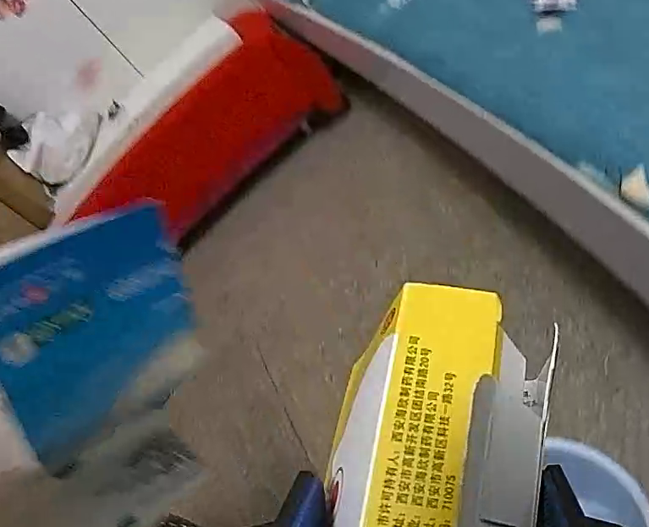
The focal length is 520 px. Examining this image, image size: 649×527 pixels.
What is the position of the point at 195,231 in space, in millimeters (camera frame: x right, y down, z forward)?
(-382, -101, 1506)

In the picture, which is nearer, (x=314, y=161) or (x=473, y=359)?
(x=473, y=359)

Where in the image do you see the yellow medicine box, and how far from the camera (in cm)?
(417, 469), 8.9 cm

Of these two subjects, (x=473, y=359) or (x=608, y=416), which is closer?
(x=473, y=359)

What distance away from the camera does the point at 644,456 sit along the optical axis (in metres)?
0.575

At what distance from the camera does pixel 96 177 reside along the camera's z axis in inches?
48.65

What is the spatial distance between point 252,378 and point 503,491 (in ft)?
3.350

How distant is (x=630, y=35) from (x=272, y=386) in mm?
870

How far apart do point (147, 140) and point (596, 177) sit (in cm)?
107.4

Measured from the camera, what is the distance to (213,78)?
118.3cm

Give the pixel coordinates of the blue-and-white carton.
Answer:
[29,369]

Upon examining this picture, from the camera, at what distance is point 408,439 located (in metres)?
0.092

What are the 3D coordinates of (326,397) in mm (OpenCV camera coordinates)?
(0, 244, 936)

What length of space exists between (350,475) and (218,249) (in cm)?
132.2

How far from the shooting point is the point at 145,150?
1.214 metres

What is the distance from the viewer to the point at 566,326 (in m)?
0.745

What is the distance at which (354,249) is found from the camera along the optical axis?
3.593 ft

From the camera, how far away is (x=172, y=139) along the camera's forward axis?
123.1 cm

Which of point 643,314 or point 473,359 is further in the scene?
point 643,314
